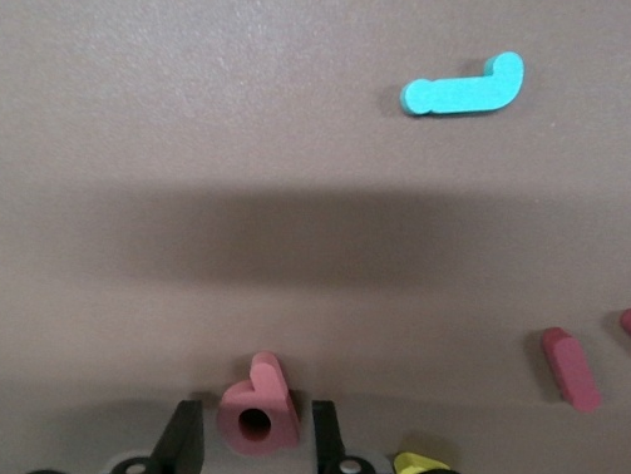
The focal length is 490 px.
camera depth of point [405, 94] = 13.7 centimeters
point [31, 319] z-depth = 15.0 centimeters
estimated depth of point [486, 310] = 16.1 centimeters
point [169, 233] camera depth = 14.8 centimeters
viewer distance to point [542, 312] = 16.2 centimeters
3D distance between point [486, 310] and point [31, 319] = 14.7 centimeters
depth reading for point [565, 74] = 14.6 centimeters
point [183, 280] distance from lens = 15.1 centimeters
